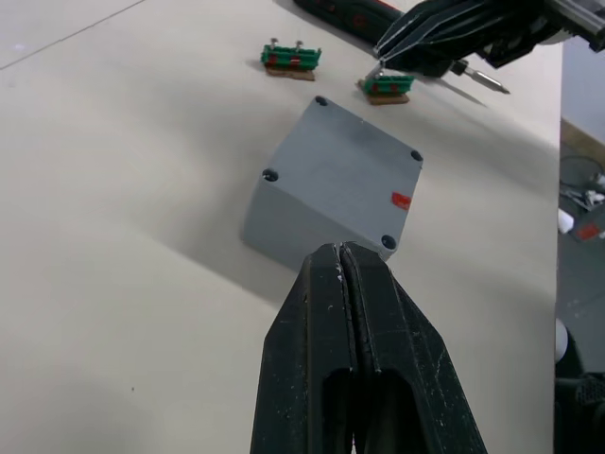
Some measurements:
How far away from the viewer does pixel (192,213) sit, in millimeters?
about 202 millimeters
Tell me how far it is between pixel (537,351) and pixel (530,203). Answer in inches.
about 5.6 inches
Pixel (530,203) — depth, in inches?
about 12.7 inches
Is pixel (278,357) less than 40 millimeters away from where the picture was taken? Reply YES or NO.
NO
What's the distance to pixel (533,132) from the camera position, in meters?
about 0.397 meters
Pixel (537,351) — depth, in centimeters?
about 23.7 centimeters
